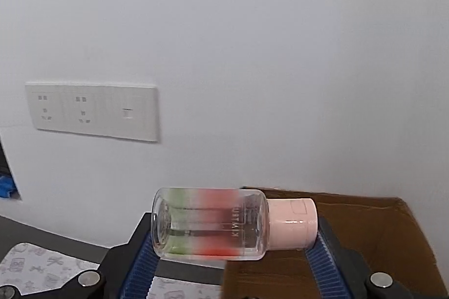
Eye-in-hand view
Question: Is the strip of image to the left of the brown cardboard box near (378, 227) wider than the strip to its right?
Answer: Yes

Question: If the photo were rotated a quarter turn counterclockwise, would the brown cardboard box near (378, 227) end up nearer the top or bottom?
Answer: Top

